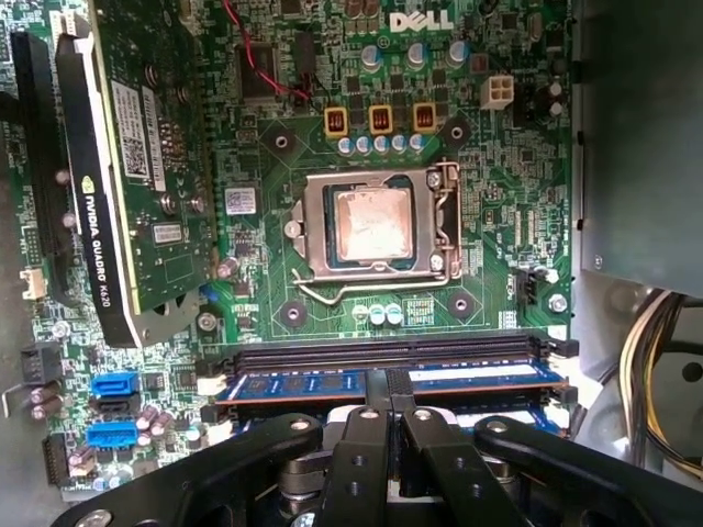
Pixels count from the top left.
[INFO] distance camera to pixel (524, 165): 19 centimetres
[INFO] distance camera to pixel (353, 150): 18 centimetres
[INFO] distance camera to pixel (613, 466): 9 centimetres
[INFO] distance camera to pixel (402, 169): 18 centimetres
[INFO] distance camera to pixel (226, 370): 19 centimetres
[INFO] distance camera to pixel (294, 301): 19 centimetres
